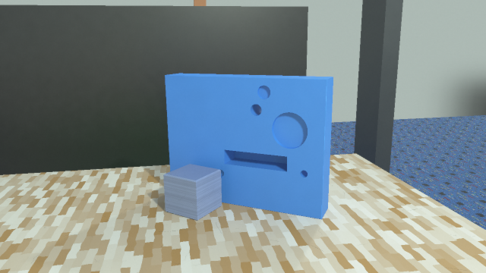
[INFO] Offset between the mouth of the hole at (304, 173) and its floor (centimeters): 0.8 centimetres
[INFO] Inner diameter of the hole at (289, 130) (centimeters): 4.3 centimetres
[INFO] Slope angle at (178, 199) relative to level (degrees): 90°
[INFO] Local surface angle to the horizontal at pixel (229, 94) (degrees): 90°
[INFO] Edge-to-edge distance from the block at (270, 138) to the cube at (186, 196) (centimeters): 0.4 centimetres
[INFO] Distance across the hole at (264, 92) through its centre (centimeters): 1.6 centimetres
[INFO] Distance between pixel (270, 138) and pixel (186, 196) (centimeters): 12.0 centimetres
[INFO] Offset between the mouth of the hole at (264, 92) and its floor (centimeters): 0.4 centimetres
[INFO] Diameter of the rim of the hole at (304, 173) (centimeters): 0.9 centimetres
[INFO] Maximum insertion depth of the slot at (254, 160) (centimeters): 3.0 centimetres
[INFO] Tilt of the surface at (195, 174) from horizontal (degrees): 0°
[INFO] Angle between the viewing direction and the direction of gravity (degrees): 77°
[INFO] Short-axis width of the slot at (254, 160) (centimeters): 1.9 centimetres
